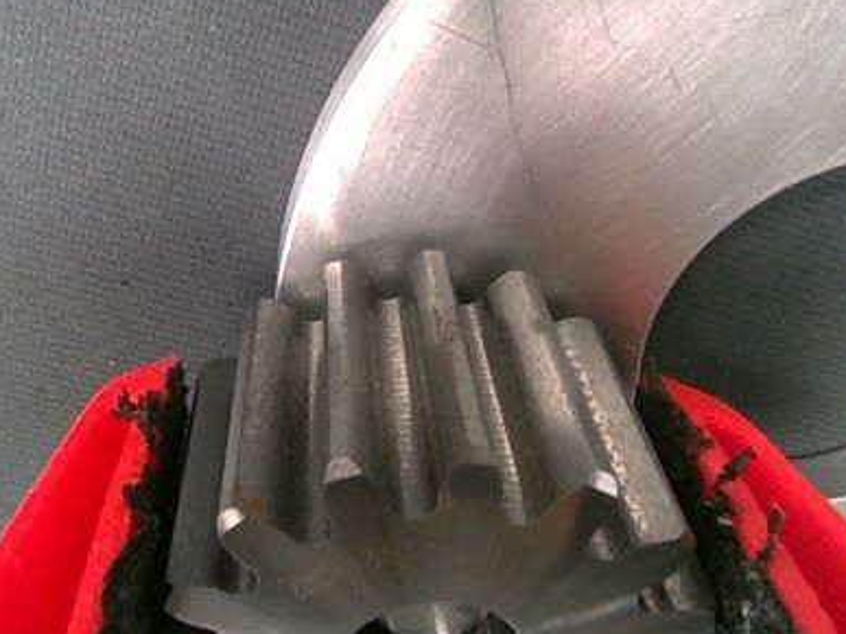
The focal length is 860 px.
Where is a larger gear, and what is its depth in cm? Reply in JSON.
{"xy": [427, 517], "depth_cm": 6.5}
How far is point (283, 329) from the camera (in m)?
0.09
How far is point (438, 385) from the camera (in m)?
0.07
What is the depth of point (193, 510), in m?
0.07
